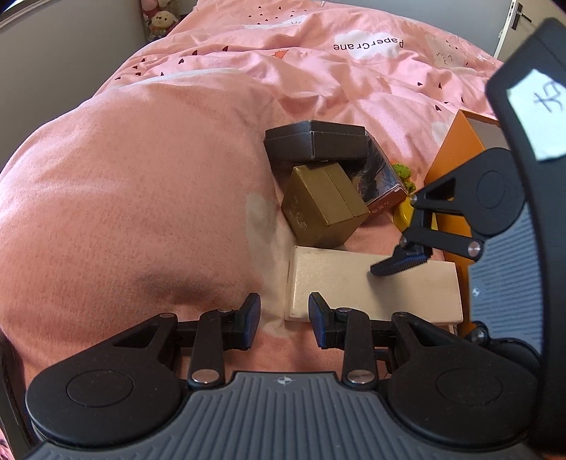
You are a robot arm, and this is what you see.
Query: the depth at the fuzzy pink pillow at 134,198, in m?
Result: 0.107m
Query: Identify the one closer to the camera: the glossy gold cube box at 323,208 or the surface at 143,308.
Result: The surface at 143,308
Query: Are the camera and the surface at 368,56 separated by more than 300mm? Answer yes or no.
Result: Yes
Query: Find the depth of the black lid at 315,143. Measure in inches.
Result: 7.8in
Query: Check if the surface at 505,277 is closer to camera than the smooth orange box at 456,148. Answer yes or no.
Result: Yes
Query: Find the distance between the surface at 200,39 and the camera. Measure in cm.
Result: 44.8cm
